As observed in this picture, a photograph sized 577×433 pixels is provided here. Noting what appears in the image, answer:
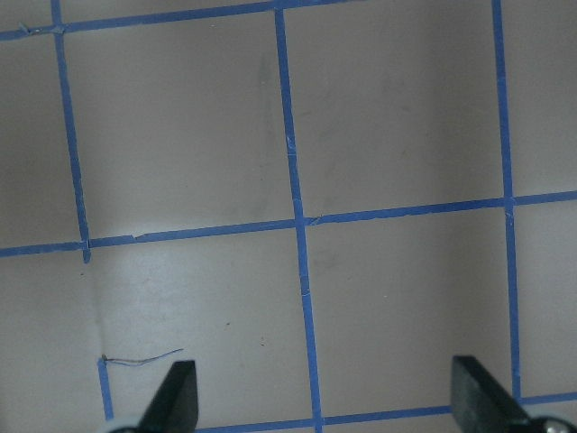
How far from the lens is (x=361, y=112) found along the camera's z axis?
1.532 ft

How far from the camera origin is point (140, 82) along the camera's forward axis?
464mm

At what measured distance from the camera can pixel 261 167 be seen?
0.473m

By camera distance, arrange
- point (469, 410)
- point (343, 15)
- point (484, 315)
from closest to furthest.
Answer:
point (469, 410), point (343, 15), point (484, 315)

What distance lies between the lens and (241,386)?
19.56 inches

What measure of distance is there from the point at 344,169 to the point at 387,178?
49 mm

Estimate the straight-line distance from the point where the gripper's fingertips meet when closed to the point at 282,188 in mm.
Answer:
328

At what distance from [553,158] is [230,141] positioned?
364 millimetres

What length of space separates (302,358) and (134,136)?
319 millimetres

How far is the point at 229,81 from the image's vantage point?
46.4cm

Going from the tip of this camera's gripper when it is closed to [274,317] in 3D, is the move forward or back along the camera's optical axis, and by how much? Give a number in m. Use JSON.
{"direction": "forward", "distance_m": 0.329}

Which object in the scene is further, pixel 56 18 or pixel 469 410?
pixel 56 18

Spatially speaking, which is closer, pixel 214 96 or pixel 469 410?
pixel 469 410

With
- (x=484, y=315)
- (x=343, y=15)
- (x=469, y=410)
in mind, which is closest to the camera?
(x=469, y=410)

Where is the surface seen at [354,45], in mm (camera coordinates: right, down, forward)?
(71, -188, 460)

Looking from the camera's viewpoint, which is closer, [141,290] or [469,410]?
[469,410]

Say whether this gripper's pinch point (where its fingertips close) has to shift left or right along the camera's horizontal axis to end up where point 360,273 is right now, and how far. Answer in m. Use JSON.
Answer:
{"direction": "right", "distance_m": 0.069}

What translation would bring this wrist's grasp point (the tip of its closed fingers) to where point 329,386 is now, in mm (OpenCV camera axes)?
(35, 144, 337)

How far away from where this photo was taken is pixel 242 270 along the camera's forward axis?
484 mm

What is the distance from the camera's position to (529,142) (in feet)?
1.542

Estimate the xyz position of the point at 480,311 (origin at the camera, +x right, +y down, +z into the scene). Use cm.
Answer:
(22.2, 11.1, 48.8)

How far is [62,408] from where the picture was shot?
0.499 m

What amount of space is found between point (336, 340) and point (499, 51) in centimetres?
37.2

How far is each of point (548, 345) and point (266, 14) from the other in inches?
19.65

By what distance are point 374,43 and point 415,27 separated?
47 mm

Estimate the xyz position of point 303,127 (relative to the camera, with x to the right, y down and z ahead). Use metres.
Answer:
(0.014, -0.099, 0.468)

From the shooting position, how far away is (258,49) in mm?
461
